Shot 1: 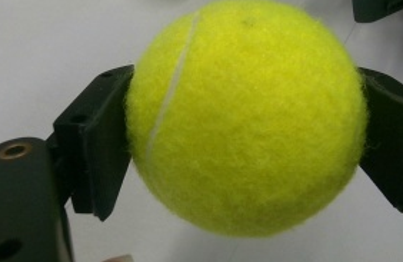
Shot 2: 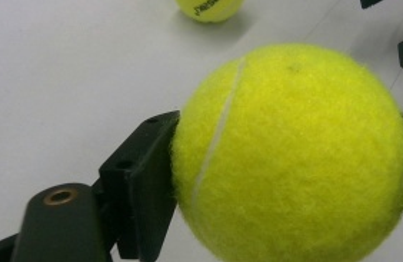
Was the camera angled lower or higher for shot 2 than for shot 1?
higher
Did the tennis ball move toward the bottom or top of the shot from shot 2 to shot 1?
top
